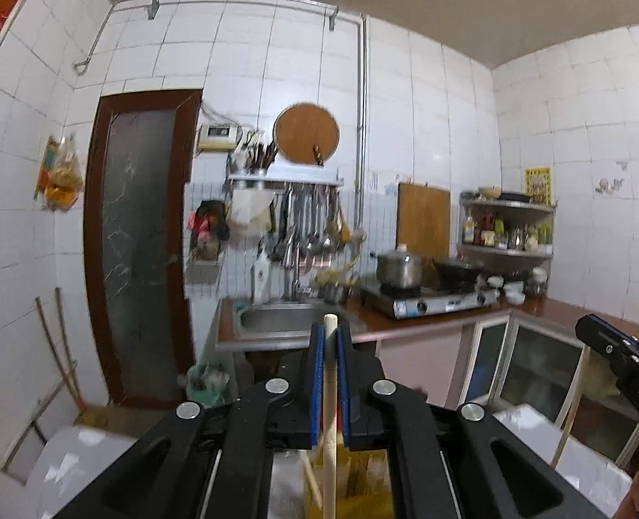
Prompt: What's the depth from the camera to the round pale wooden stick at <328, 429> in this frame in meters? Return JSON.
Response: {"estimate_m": 0.10}

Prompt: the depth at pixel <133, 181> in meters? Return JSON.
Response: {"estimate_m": 1.24}

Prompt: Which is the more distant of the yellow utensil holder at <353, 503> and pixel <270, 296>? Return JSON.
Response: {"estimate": "pixel <270, 296>"}

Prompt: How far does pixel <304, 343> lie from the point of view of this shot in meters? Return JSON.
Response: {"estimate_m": 0.97}

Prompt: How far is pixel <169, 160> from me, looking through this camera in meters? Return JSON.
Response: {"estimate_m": 1.28}

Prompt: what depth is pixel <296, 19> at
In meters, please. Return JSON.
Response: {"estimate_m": 1.34}

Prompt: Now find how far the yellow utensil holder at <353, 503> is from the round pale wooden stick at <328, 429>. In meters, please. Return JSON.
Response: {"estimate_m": 0.23}

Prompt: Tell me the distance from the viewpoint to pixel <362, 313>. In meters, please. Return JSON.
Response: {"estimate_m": 1.32}

